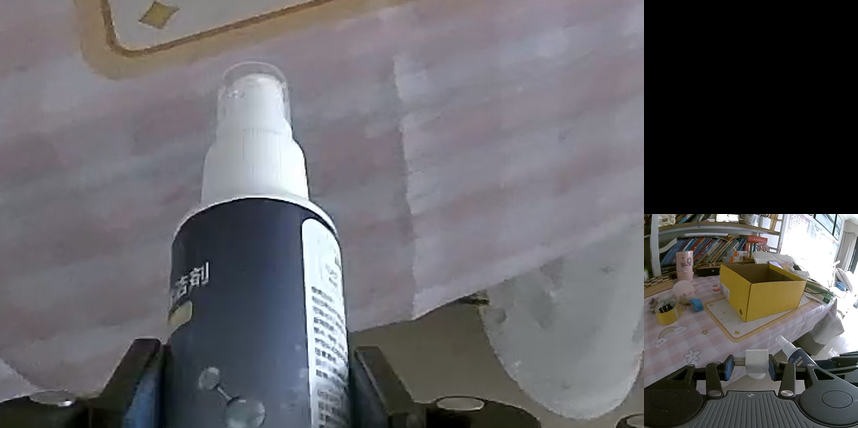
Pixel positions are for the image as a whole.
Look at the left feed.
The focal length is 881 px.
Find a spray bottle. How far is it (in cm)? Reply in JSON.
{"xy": [255, 386], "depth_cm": 12.2}
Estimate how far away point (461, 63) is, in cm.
29.7
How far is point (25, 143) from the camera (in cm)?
29.2
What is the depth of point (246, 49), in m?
0.297
